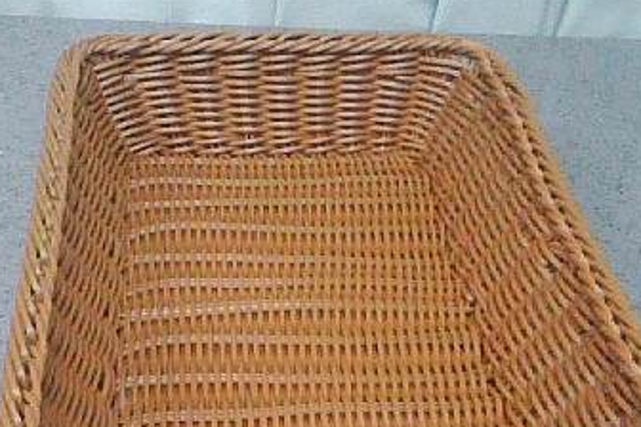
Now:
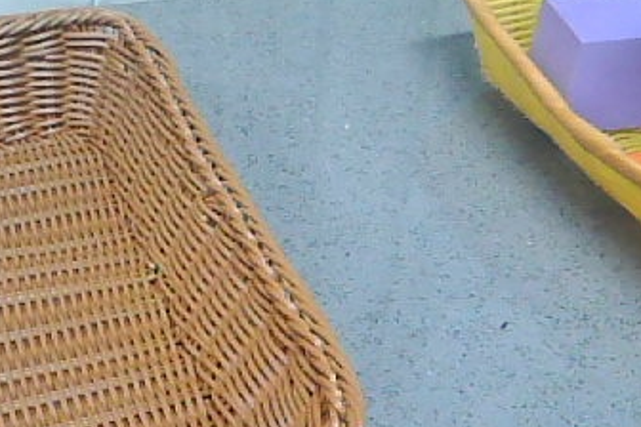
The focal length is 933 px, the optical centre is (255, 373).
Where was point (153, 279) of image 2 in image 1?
[470, 311]
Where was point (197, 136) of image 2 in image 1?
[546, 177]
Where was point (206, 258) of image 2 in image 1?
[538, 302]
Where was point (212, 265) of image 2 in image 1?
[544, 311]
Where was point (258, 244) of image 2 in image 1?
[605, 300]
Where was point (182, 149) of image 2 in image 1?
[529, 189]
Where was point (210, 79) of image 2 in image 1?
[541, 121]
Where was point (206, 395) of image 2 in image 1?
out of view
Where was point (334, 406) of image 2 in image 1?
out of view
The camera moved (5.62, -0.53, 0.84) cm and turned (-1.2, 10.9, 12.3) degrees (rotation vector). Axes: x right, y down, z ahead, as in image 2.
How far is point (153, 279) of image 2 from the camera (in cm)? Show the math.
Same point in image 1: (470, 311)
Lens distortion: small
With the camera's turn undone = (470, 311) rotated by (1.2, -10.9, -12.3) degrees = (271, 268)
Parallax in x = 271 - 153 = 118 px
Pixels from centre = 271 - 255 = 16 px
Depth = (focal length × move right - pixels from centre × move ahead) / parallax = (933 × 5.62 - 16 × 0.84) / 118 = (5243.46 - 13.44) / 118 = 5230.02 / 118 = 44.3 cm
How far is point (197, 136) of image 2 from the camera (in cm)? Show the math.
Same point in image 1: (546, 177)
Lens distortion: small
With the camera's turn undone = (546, 177) rotated by (1.2, -10.9, -12.3) degrees = (314, 127)
Parallax in x = 314 - 197 = 117 px
Pixels from centre = 314 - 255 = 59 px
Depth = (focal length × move right - pixels from centre × move ahead) / parallax = (933 × 5.62 - 59 × 0.84) / 117 = (5243.46 - 49.56) / 117 = 5193.9 / 117 = 44.4 cm
